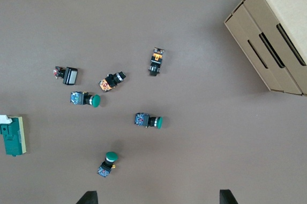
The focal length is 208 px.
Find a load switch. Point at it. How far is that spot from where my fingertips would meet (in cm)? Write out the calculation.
Where the fingertips would meet: pixel (159, 193), depth ≈ 16.4 cm
Load switch: pixel (13, 135), depth ≈ 62.6 cm
Ahead = object depth - fingertip depth = 62.6 - 16.4 = 46.2 cm
Right of the fingertips ≈ -47.4 cm
Down from the fingertips ≈ -0.8 cm
Distance = √(ahead² + right² + down²) = √(46.2² + (-47.4)² + (-0.8)²) = 66.2 cm
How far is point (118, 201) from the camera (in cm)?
69.9
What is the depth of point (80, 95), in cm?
59.8
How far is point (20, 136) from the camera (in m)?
0.635
